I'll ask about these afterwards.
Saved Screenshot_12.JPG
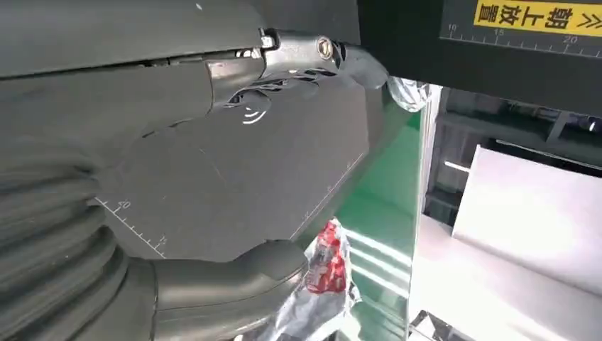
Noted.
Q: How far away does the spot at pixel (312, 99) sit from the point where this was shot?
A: 12.9 inches
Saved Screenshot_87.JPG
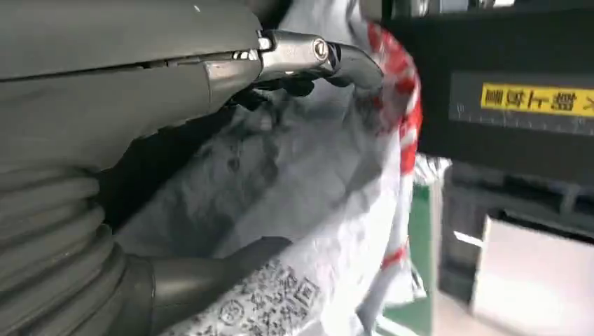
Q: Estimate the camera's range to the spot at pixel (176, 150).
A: 7.4 inches
